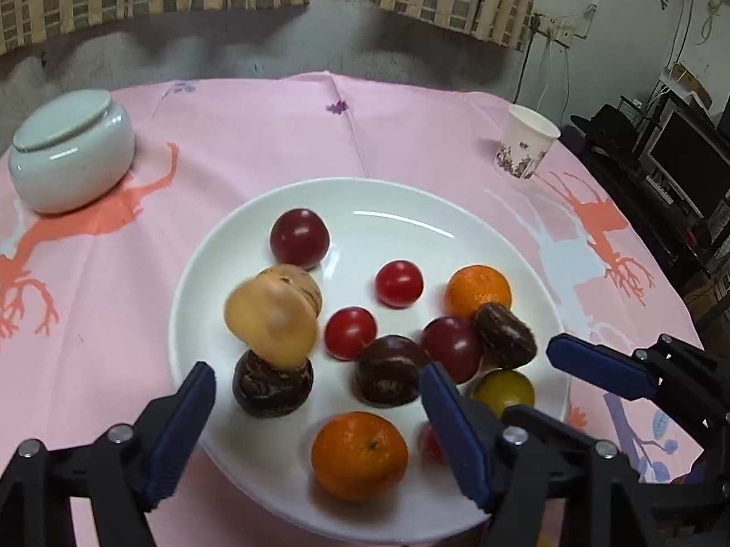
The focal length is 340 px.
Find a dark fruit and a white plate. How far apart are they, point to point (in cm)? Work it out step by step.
Dark fruit: pixel (272, 388), depth ≈ 16.2 cm
White plate: pixel (373, 190), depth ≈ 27.3 cm
Offset across the image ≈ 14.3 cm
Depth offset = 27.3 - 16.2 = 11.1 cm
Straight-line distance = sqrt(offset across the image^2 + depth offset^2) = sqrt(14.3^2 + 11.1^2) = 18.1 cm
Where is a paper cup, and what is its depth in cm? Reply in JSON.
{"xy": [526, 148], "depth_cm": 32.4}
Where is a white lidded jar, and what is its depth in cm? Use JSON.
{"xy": [71, 150], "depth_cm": 22.3}
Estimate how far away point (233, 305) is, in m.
0.165
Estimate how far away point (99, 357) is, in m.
0.181
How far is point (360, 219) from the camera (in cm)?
26.8
